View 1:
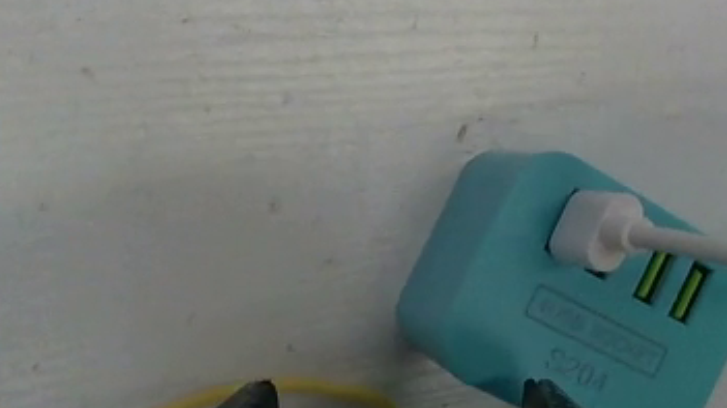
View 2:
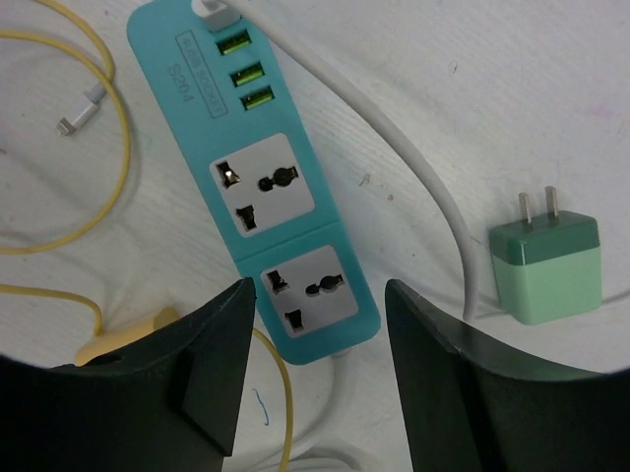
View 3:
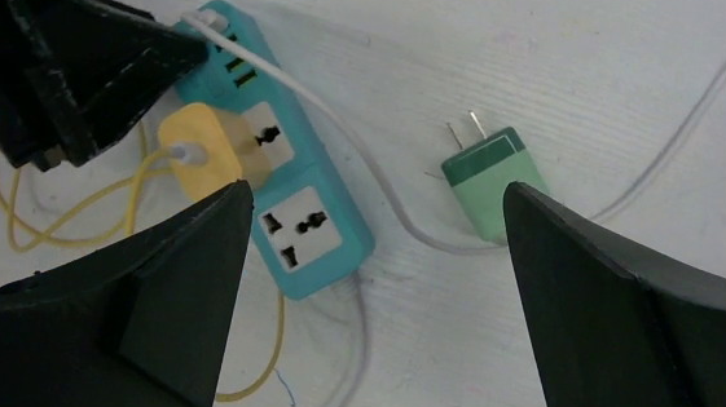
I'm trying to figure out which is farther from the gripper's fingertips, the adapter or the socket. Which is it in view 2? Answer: adapter
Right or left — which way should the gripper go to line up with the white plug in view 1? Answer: right
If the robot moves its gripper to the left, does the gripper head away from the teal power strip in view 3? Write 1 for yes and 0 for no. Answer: 0
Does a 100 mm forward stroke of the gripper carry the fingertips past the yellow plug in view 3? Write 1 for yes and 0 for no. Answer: 1
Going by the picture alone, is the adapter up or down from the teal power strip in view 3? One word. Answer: up
